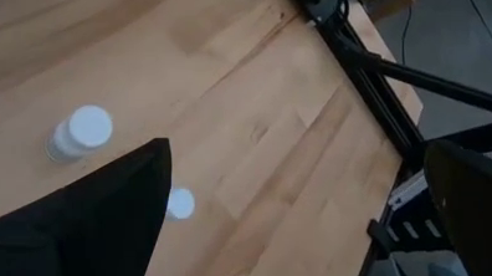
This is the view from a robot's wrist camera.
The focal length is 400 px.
Input: With depth held fixed, what translation aligns the gripper with the white cap at pixel (180, 198)?
A. left by 8.6cm, down by 15.3cm
B. left by 8.6cm, up by 15.3cm
C. right by 8.6cm, down by 15.3cm
D. right by 8.6cm, up by 15.3cm
Output: A
Input: Please say distance from gripper finger tip until the white bottle at pixel (83, 132).
A. 13.6cm
B. 7.5cm
C. 45.1cm
D. 24.8cm
Output: D
Input: How far ahead of the fingertips is the white cap at pixel (180, 198), measured along the gripper's pointing direction?
A. 19.9cm
B. 4.7cm
C. 9.7cm
D. 40.7cm
Output: A
